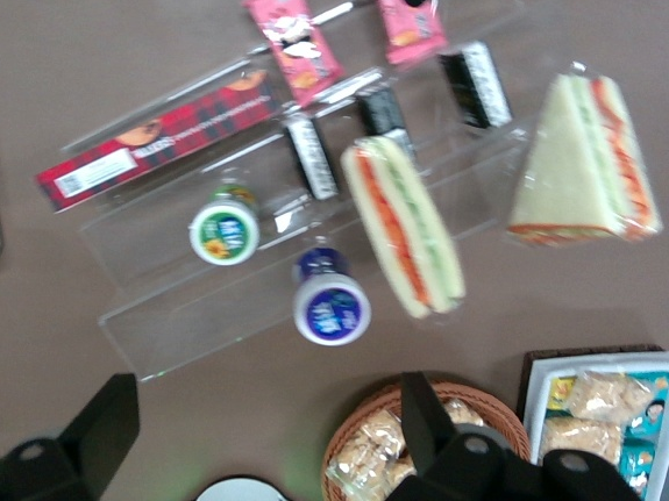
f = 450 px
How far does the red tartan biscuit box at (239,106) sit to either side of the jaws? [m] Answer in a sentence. The side-to-side move that centers the gripper on the red tartan biscuit box at (239,106) is 0.048 m to the left.
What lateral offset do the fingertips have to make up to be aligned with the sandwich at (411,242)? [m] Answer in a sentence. Centering the tool tip on the sandwich at (411,242) calls for a sideways translation of 0.090 m to the right.
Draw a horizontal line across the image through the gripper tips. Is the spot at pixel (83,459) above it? No.
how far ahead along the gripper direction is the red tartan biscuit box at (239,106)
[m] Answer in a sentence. For the fingertips to be even with the red tartan biscuit box at (239,106), the arm must advance 0.268 m.
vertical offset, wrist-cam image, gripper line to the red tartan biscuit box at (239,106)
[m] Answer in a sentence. According to the wrist camera, the red tartan biscuit box at (239,106) sits relative to the claw's center line at 0.125 m up.
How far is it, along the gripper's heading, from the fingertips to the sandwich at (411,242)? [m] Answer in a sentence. In the pointing direction, the distance still to close between the jaws and the sandwich at (411,242) is 0.182 m.
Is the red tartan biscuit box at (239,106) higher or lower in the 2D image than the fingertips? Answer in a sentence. The red tartan biscuit box at (239,106) is higher in the 2D image.
